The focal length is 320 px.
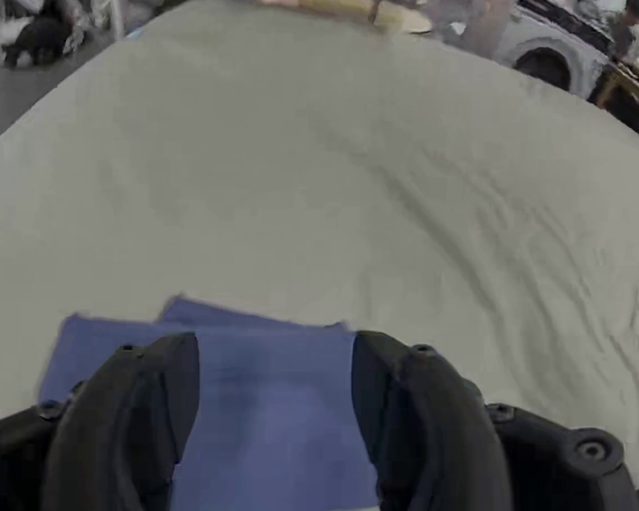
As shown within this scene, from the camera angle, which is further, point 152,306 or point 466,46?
point 466,46

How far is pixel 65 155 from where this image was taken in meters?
0.299

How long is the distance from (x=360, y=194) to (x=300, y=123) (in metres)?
0.142

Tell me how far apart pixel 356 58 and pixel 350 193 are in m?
0.405

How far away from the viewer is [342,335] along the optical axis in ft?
0.862

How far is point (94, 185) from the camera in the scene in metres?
0.288

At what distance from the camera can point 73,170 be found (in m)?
0.291

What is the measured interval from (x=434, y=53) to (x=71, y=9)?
5.130ft

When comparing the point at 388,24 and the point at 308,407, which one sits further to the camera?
the point at 388,24

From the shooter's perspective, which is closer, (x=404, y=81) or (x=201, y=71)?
(x=201, y=71)

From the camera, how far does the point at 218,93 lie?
414 millimetres

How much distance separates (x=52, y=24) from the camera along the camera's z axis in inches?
44.58

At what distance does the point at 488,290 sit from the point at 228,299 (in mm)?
267

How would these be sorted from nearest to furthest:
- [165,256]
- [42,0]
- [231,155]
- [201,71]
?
[165,256] < [231,155] < [201,71] < [42,0]

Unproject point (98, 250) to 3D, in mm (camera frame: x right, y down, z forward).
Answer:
(-210, 3, 255)

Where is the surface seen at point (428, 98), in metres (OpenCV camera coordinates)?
(0.216, -0.284, 0.527)

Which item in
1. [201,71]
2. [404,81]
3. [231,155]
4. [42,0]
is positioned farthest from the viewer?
[42,0]

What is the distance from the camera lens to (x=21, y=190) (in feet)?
0.849

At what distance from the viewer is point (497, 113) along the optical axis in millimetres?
566

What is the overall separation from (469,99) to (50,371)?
0.785 meters

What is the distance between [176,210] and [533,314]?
1.331 ft

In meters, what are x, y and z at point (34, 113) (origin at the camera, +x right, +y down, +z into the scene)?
(-0.450, -0.207, 0.323)

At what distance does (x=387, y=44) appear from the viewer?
67.3cm
